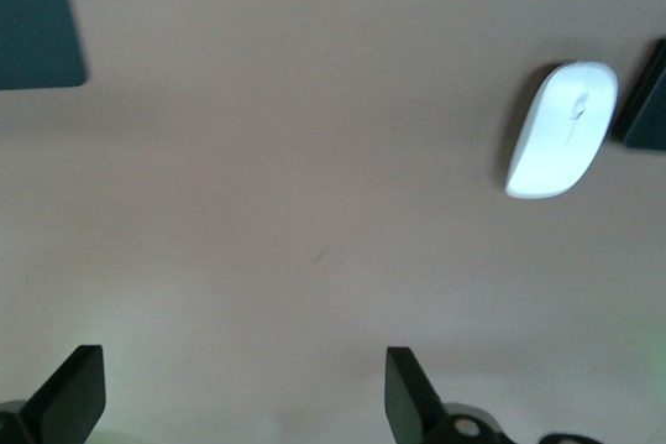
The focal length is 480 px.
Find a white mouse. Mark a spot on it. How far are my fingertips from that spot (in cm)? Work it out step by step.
Where the fingertips would meet: pixel (244, 372), depth ≈ 16.4 cm
White mouse: pixel (565, 126), depth ≈ 34.2 cm
Ahead = object depth - fingertip depth = 34.2 - 16.4 = 17.8 cm
Right of the fingertips ≈ 21.9 cm
Down from the fingertips ≈ -10.8 cm
Straight-line distance = sqrt(ahead^2 + right^2 + down^2) = sqrt(17.8^2 + 21.9^2 + (-10.8)^2) = 30.2 cm
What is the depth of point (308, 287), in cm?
45.8
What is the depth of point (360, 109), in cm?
35.7
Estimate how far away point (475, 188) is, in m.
0.398
